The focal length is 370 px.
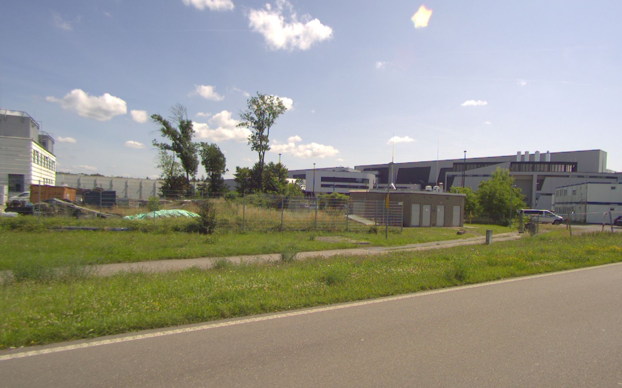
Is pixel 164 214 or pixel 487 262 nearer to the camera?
pixel 487 262

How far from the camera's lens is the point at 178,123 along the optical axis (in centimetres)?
7134

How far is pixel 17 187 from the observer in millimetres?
54990

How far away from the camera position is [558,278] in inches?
321

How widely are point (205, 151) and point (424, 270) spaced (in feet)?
238

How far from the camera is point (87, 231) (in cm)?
1742

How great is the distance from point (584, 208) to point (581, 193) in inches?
91.6

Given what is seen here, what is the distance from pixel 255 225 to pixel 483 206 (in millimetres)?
38365

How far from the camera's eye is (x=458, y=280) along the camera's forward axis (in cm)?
759

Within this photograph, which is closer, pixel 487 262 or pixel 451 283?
pixel 451 283

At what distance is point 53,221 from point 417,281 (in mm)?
17817

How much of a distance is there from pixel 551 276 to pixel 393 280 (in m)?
4.12

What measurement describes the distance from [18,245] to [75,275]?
22.1 ft

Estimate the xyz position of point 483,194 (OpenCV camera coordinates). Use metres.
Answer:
(22.52, 0.09, 48.65)

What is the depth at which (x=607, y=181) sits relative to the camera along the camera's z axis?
51661 mm

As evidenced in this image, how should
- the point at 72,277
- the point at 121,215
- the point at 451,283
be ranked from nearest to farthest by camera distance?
the point at 451,283, the point at 72,277, the point at 121,215

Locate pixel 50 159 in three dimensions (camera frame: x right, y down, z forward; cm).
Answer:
(-5256, -662, 7382)

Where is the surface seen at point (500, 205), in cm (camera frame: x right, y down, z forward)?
(2453, 147, 4824)

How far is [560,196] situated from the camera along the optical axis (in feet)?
207

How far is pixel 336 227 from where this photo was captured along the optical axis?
25376 mm

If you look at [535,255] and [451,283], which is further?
[535,255]

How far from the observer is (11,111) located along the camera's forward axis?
52891 millimetres

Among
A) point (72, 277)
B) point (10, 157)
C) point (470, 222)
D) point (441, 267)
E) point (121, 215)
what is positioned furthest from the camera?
point (10, 157)
